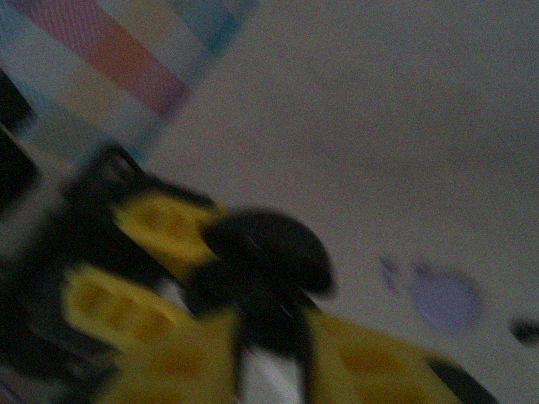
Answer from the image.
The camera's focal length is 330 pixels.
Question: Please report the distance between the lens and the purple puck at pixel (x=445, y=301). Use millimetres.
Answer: Maybe 282 mm.

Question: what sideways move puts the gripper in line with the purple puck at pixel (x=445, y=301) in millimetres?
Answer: Maybe 152 mm to the right.

